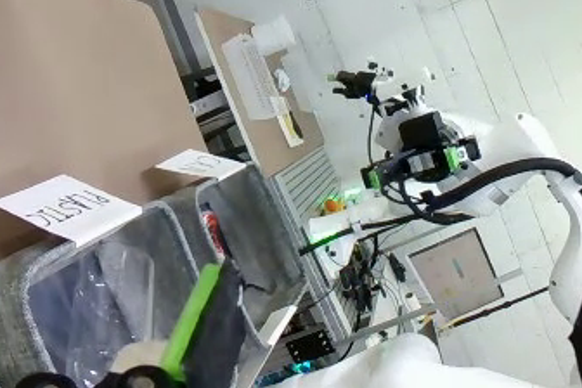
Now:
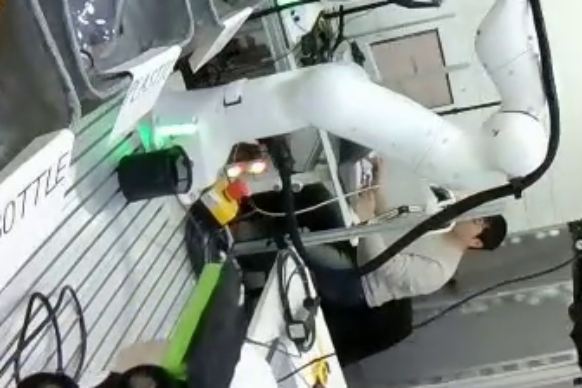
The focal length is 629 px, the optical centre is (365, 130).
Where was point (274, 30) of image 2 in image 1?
[311, 271]
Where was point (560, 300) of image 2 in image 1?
out of view
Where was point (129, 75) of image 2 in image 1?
out of view
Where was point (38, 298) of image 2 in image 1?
out of view
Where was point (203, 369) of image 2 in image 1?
on the gripper
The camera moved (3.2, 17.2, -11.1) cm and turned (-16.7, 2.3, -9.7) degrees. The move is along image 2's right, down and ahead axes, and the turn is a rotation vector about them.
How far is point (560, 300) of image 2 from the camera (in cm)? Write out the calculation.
Same point in image 1: out of view, so can't triangulate
Depth by eye ≈ 348.1 cm
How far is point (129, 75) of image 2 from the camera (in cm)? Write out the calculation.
Same point in image 1: out of view, so can't triangulate
Depth by eye ≈ 63.8 cm
